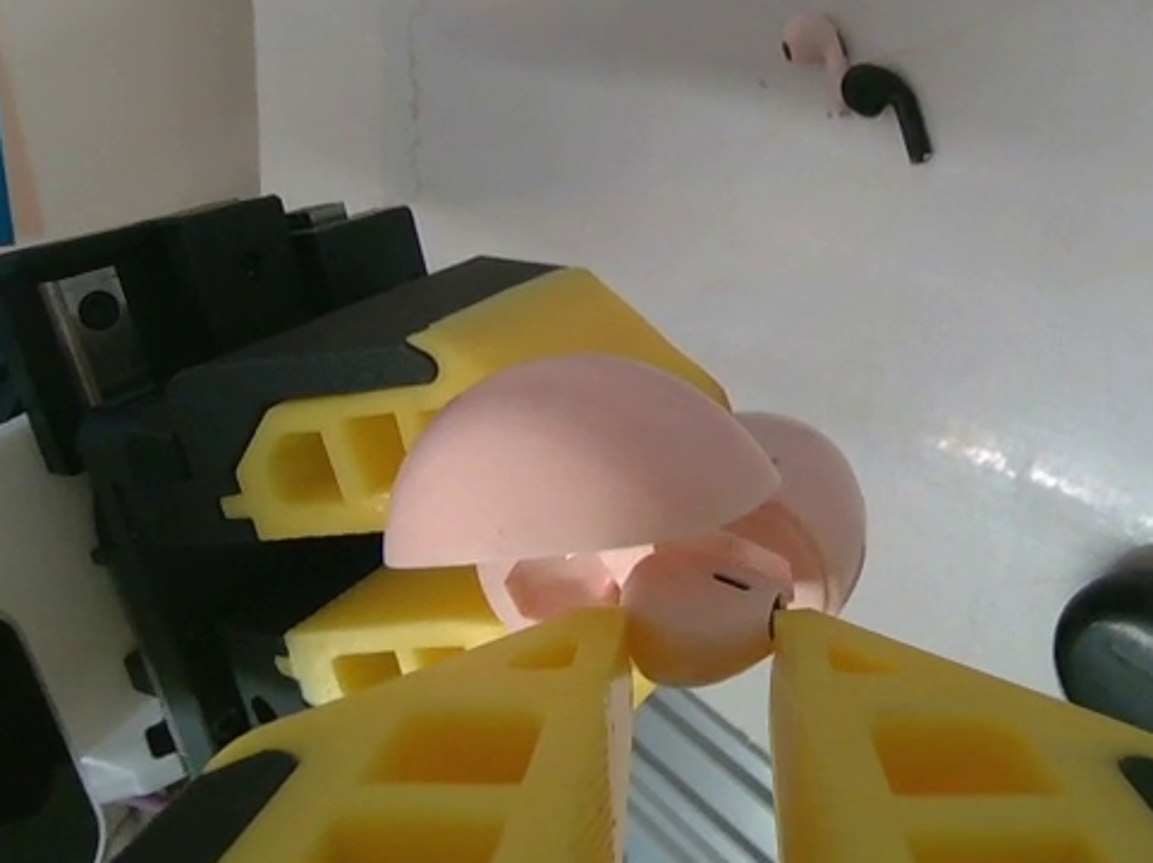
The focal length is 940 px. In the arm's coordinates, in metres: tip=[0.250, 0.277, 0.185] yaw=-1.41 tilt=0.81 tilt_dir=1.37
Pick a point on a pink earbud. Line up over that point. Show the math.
Pink earbud: pixel (711, 617)
Going straight down, the gripper lands at: (704, 652)
Offset right in the image ≈ 0.002 m
Offset up in the image ≈ 0.006 m
Image right, in the arm's axes = (cos(yaw), sin(yaw)) = (cos(-1.41), sin(-1.41)) = (0.160, -0.987)
Image up, in the arm's axes = (-sin(yaw), cos(yaw)) = (0.987, 0.160)
Move = offset right × image right + offset up × image up = 0.002 × (0.160, -0.987) + 0.006 × (0.987, 0.160) = (0.006, -0.001) m
Goal = tip + move = (0.250, 0.277) + (0.006, -0.001) = (0.256, 0.276) m
Distance to move = √(0.006² + (-0.001)²) = 0.006 m
Lined up to begin with (within 0.02 m)? 0.006 < 0.02, so yes
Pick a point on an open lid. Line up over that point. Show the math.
Open lid: pixel (568, 460)
Going straight down, the gripper lands at: (704, 652)
Offset right in the image ≈ -0.010 m
Offset up in the image ≈ 0.020 m
Image right, in the arm's axes = (cos(yaw), sin(yaw)) = (cos(-1.41), sin(-1.41)) = (0.160, -0.987)
Image up, in the arm's axes = (-sin(yaw), cos(yaw)) = (0.987, 0.160)
Move = offset right × image right + offset up × image up = -0.010 × (0.160, -0.987) + 0.020 × (0.987, 0.160) = (0.018, 0.013) m
Goal = tip + move = (0.250, 0.277) + (0.018, 0.013) = (0.268, 0.290) m
Distance to move = √(0.018² + 0.013²) = 0.022 m
Lined up to begin with (within 0.02 m)? 0.022 ≥ 0.02, so no
